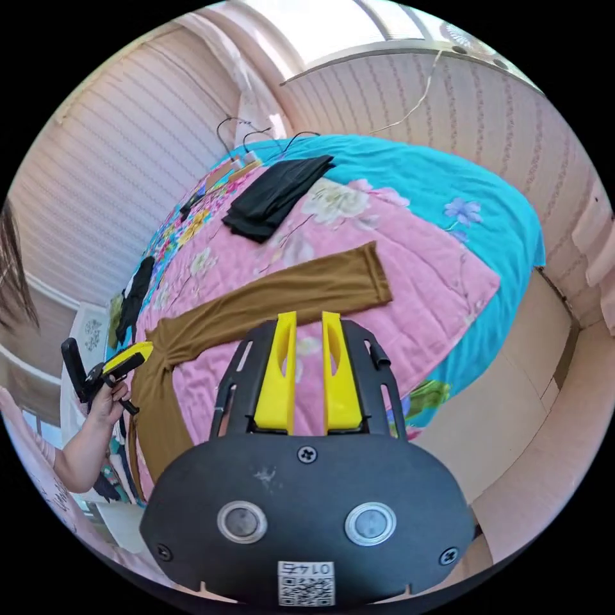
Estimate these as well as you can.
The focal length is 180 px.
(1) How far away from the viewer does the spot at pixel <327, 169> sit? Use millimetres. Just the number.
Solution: 359
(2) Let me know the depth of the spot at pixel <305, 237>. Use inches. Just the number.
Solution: 11.9
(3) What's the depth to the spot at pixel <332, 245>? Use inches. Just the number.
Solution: 10.7
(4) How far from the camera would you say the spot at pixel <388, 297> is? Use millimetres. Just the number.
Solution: 204
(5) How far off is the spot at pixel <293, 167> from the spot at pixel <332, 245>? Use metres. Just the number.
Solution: 0.332
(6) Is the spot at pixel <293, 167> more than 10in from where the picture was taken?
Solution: yes
